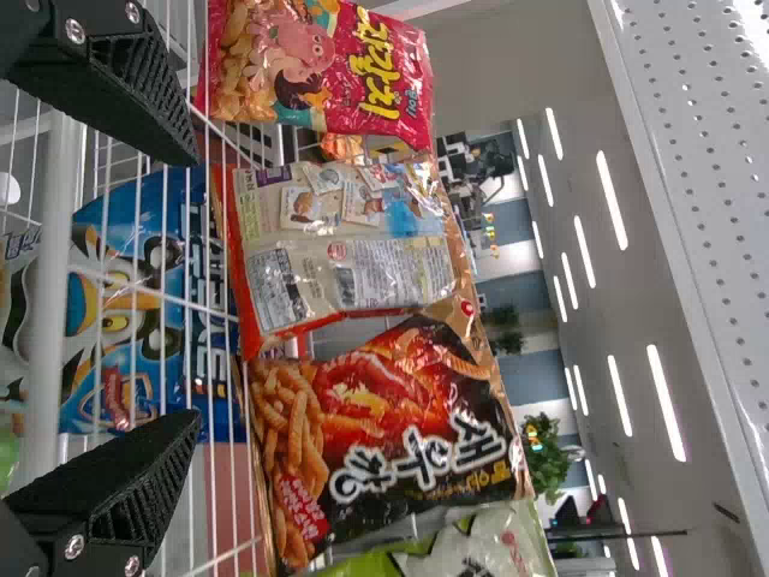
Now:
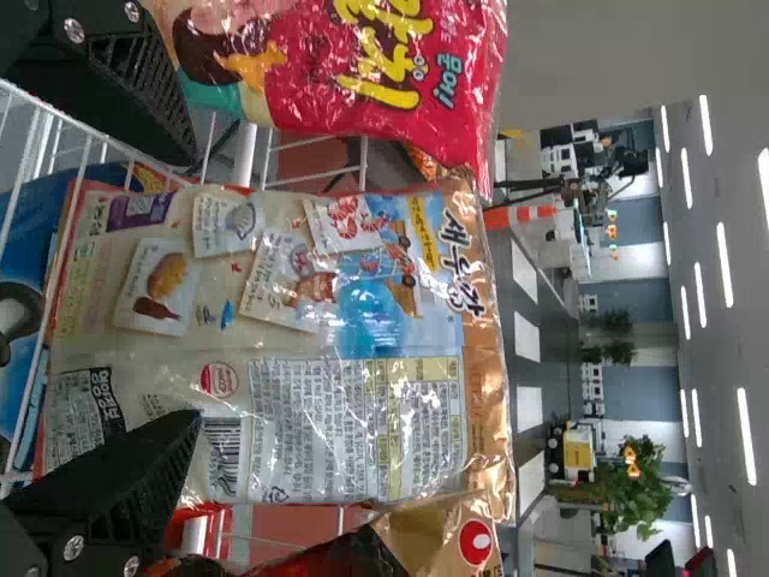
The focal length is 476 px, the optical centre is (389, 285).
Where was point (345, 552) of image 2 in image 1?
[409, 323]
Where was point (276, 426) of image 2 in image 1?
[367, 270]
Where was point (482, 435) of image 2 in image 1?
[459, 270]
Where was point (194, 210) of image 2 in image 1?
[305, 173]
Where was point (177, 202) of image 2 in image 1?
[294, 170]
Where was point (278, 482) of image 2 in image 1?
[373, 296]
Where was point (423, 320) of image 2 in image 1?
[425, 219]
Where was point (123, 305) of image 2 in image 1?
[284, 219]
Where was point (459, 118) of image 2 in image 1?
[420, 123]
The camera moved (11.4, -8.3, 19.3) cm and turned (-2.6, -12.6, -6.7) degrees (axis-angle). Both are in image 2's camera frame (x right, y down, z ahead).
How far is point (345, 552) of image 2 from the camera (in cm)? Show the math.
In image 1: (409, 323)
Lens distortion: small
Corrected for the turn = (409, 323) rotated by (2.6, 12.6, 6.7) degrees = (513, 311)
Parallax in y = 311 - 552 = -241 px
Pixels from centre = 311 - 285 = 26 px
Depth = (focal length * move down - pixels from centre * move ahead) / parallax = (476 * (-8.3) - 26 * 19.3) / (-241) = (-3950.8 - 501.8) / (-241) = -4452.6 / (-241) = 18.5 cm
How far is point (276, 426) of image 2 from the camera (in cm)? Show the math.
In image 1: (367, 270)
Lens distortion: small
Corrected for the turn = (367, 270) rotated by (2.6, 12.6, 6.7) degrees = (476, 252)
Parallax in x = 476 - 276 = 200 px
Pixels from centre = 476 - 389 = 87 px
Depth = (focal length * move right - pixels from centre * move ahead) / parallax = (476 * 11.4 - 87 * 19.3) / 200 = (5426.4 - 1679.1) / 200 = 3747.3 / 200 = 18.7 cm
